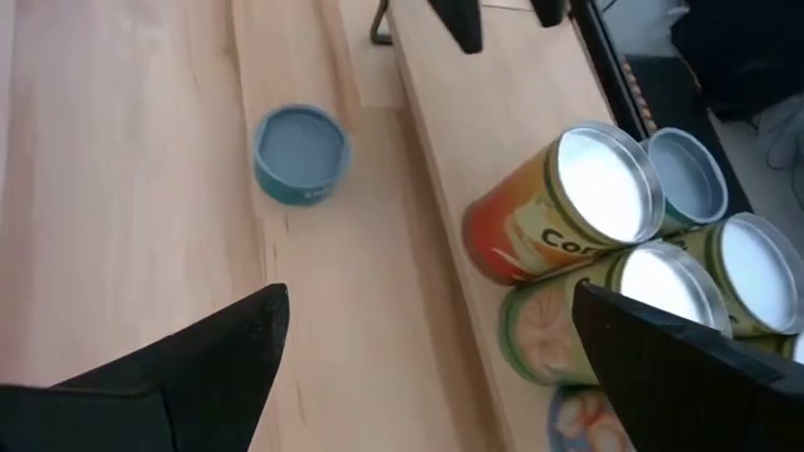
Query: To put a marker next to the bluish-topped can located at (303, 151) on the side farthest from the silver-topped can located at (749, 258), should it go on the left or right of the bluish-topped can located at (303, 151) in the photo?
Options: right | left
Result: left
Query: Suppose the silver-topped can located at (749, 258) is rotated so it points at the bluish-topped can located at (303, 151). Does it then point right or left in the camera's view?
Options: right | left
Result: left
